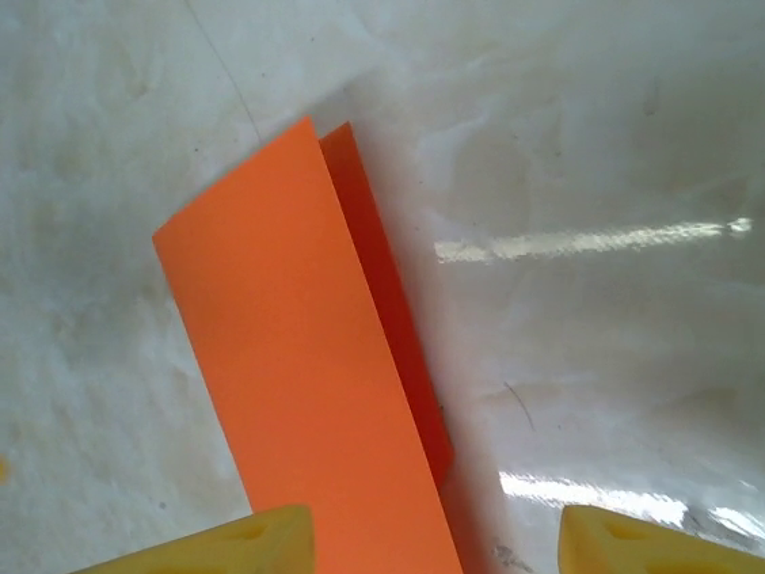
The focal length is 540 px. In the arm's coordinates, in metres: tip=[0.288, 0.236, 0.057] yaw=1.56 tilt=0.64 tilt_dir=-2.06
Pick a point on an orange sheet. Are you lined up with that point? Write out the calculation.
Orange sheet: pixel (339, 145)
Going straight down, the gripper lands at: (542, 442)
Offset right in the image ≈ -0.060 m
Offset up in the image ≈ 0.075 m
Image right, in the arm's axes = (cos(yaw), sin(yaw)) = (cos(1.56), sin(1.56)) = (0.011, 1.000)
Image up, in the arm's axes = (-sin(yaw), cos(yaw)) = (-1.000, 0.011)
Move = offset right · image right + offset up · image up = -0.060 · (0.011, 1.000) + 0.075 · (-1.000, 0.011) = (-0.076, -0.059) m
Target = tip + move = (0.288, 0.236) + (-0.076, -0.059) = (0.212, 0.177) m
Distance to move = √((-0.076)² + (-0.059)²) = 0.096 m
Lined up (within 0.02 m)? 0.096 ≥ 0.02, so no
